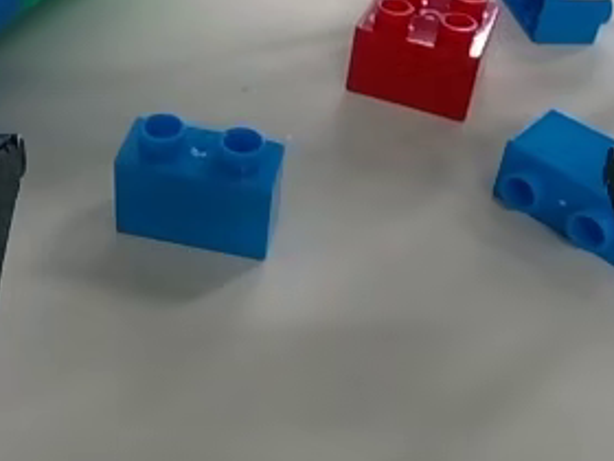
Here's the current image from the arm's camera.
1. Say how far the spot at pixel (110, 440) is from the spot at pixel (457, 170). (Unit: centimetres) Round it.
10
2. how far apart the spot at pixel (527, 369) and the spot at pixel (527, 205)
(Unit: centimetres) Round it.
4
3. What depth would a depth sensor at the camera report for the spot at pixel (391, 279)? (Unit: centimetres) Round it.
18
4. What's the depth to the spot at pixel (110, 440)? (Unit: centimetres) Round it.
14
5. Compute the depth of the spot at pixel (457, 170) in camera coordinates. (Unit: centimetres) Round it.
21
